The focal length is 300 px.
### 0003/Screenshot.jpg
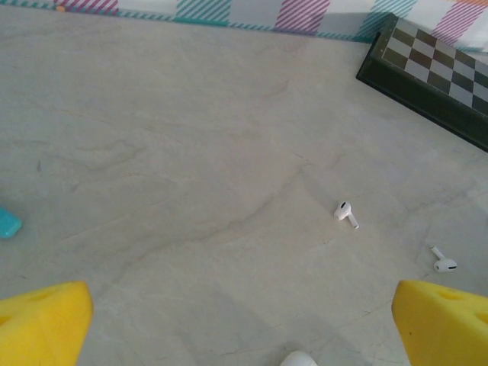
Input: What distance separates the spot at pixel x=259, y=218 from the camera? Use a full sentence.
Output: The distance from the camera to the spot at pixel x=259, y=218 is 12.8 inches.
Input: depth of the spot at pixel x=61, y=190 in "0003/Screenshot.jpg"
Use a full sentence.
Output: From the look of it, the spot at pixel x=61, y=190 in "0003/Screenshot.jpg" is 11.4 inches from the camera.
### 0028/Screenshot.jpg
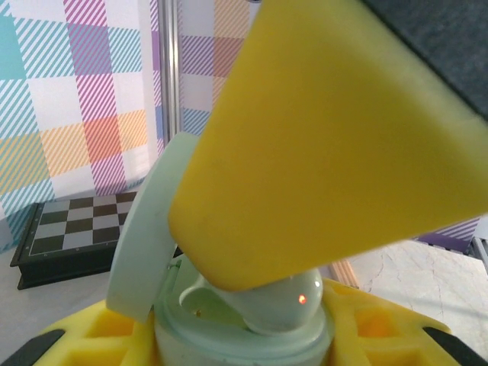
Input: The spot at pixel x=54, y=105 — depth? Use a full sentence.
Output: The range from the camera to the spot at pixel x=54, y=105 is 21.1 inches.
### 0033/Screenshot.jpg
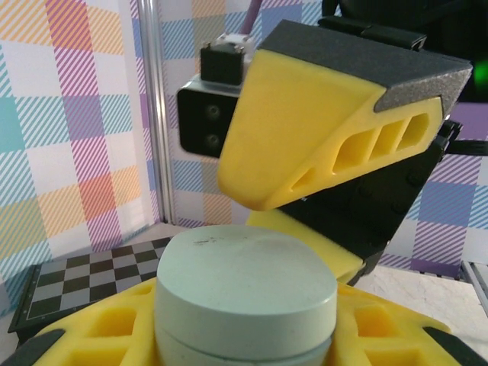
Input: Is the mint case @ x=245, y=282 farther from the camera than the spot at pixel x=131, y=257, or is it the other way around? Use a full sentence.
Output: Between the mint case @ x=245, y=282 and the spot at pixel x=131, y=257, the more distant from the lens is the spot at pixel x=131, y=257.
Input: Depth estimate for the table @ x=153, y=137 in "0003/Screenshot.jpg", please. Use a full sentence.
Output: The z-distance from the camera to the table @ x=153, y=137 in "0003/Screenshot.jpg" is 13.6 inches.
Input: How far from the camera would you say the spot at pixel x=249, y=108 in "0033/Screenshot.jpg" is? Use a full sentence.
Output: The spot at pixel x=249, y=108 in "0033/Screenshot.jpg" appears at a camera distance of 2.8 inches.
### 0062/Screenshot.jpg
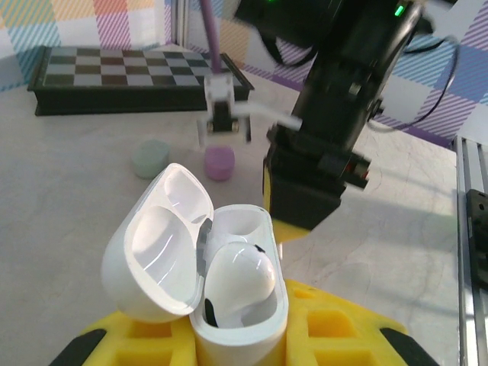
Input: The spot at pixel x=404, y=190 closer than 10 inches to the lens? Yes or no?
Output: No
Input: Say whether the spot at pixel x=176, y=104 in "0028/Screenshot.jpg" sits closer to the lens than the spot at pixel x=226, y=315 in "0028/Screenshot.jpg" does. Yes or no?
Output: No
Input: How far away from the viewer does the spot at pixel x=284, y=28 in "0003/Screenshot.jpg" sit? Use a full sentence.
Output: In camera coordinates, the spot at pixel x=284, y=28 in "0003/Screenshot.jpg" has a depth of 21.4 inches.
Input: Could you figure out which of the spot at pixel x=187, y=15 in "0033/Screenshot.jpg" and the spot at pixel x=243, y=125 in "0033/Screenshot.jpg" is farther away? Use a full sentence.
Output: Seen from the camera, of the spot at pixel x=187, y=15 in "0033/Screenshot.jpg" and the spot at pixel x=243, y=125 in "0033/Screenshot.jpg" the further one is the spot at pixel x=187, y=15 in "0033/Screenshot.jpg".
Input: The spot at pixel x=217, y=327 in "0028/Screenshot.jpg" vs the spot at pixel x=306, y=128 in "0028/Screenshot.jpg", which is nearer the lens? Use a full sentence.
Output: Between the spot at pixel x=306, y=128 in "0028/Screenshot.jpg" and the spot at pixel x=217, y=327 in "0028/Screenshot.jpg", the nearer to the camera turns out to be the spot at pixel x=306, y=128 in "0028/Screenshot.jpg".
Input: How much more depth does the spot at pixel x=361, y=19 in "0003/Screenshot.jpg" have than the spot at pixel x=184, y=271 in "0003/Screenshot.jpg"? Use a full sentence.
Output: Measured from the camera, the spot at pixel x=361, y=19 in "0003/Screenshot.jpg" sits behind the spot at pixel x=184, y=271 in "0003/Screenshot.jpg" by 11.1 inches.
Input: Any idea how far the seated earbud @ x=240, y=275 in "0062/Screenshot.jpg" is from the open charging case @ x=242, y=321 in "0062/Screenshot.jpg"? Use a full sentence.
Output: Between the seated earbud @ x=240, y=275 in "0062/Screenshot.jpg" and the open charging case @ x=242, y=321 in "0062/Screenshot.jpg", the distance is 0.4 inches.
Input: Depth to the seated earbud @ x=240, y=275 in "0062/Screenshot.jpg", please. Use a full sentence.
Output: The seated earbud @ x=240, y=275 in "0062/Screenshot.jpg" lies at roughly 2.3 inches from the camera.
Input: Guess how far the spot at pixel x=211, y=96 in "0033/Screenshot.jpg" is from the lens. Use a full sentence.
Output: The camera sees the spot at pixel x=211, y=96 in "0033/Screenshot.jpg" at a depth of 6.1 inches.
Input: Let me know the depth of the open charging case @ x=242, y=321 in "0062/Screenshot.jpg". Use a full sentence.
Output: The distance from the camera to the open charging case @ x=242, y=321 in "0062/Screenshot.jpg" is 2.4 inches.
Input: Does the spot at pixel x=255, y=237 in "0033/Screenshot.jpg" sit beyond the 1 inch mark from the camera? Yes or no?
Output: Yes
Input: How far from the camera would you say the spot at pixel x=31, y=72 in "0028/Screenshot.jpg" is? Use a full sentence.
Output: From where the picture was taken, the spot at pixel x=31, y=72 in "0028/Screenshot.jpg" is about 19.2 inches away.
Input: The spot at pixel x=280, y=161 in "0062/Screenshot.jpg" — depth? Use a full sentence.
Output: Along the camera's viewing axis, the spot at pixel x=280, y=161 in "0062/Screenshot.jpg" is 8.8 inches out.
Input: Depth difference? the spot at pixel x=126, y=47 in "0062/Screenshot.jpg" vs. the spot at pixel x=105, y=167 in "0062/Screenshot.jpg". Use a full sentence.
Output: Along the depth axis, the spot at pixel x=126, y=47 in "0062/Screenshot.jpg" lies beyond the spot at pixel x=105, y=167 in "0062/Screenshot.jpg" by 12.7 inches.
